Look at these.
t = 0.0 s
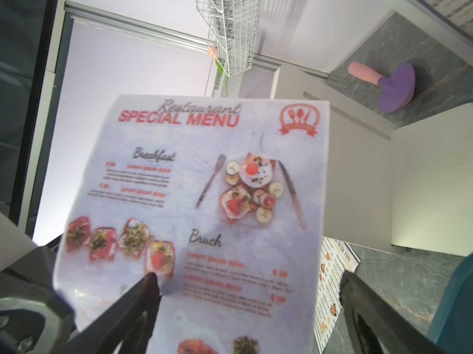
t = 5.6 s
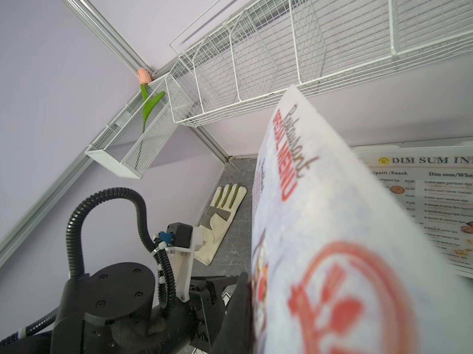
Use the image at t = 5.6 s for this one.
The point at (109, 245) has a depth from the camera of 591 millimeters.
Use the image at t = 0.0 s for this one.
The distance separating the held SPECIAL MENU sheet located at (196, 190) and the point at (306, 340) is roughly 76 millimeters.
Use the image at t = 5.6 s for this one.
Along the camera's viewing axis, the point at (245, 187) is 692 millimeters out.
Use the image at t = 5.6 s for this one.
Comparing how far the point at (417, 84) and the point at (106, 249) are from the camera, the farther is the point at (106, 249).
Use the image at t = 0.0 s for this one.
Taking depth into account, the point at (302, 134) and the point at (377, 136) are 230 millimeters apart.
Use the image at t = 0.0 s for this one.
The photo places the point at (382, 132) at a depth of 259 millimeters.
